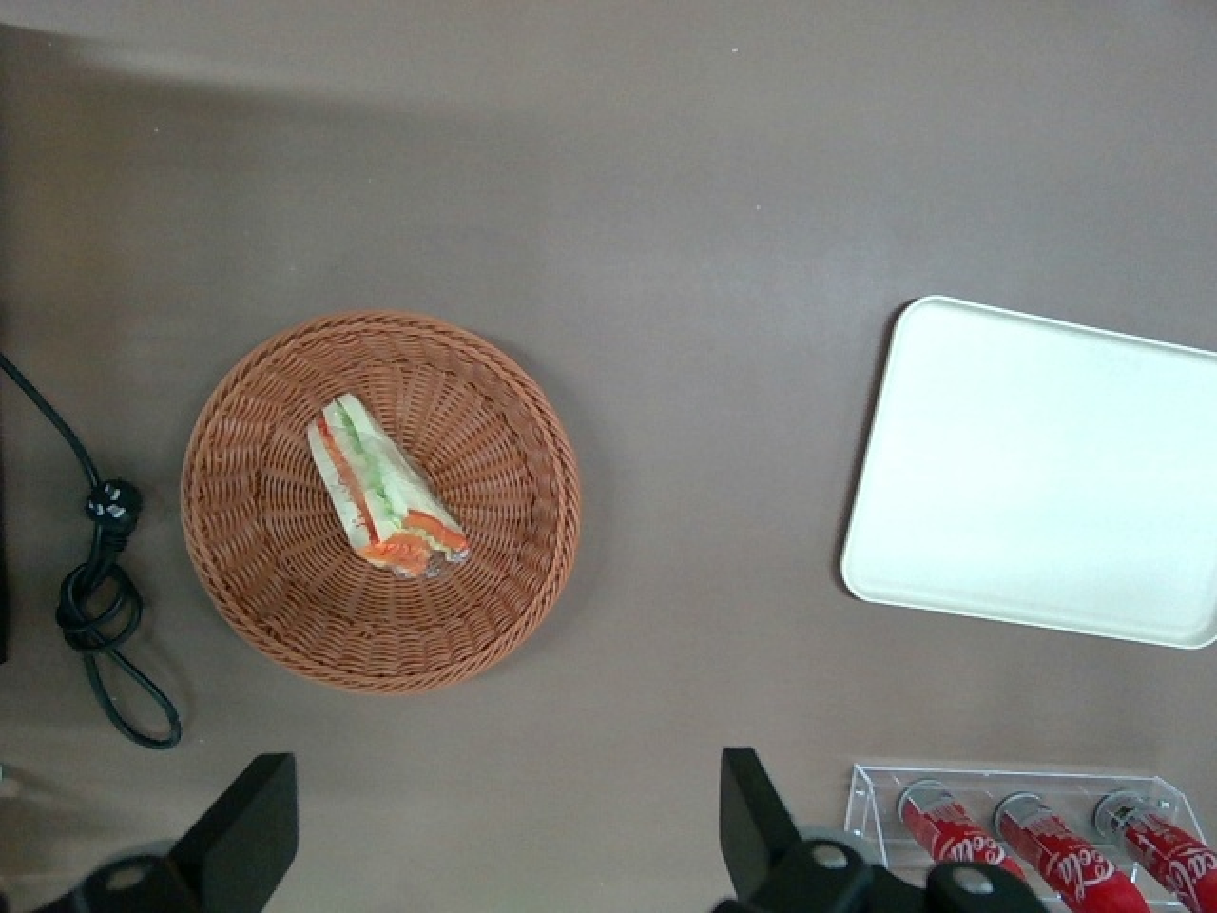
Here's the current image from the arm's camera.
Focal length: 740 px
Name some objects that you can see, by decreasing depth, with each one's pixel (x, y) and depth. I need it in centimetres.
1. red soda can: [930, 813]; 64.7 cm
2. white rectangular tray: [1043, 472]; 64.2 cm
3. red soda can: [1174, 856]; 60.7 cm
4. red soda can: [1069, 864]; 59.2 cm
5. round wicker basket: [265, 541]; 58.0 cm
6. wrapped sandwich: [386, 508]; 48.5 cm

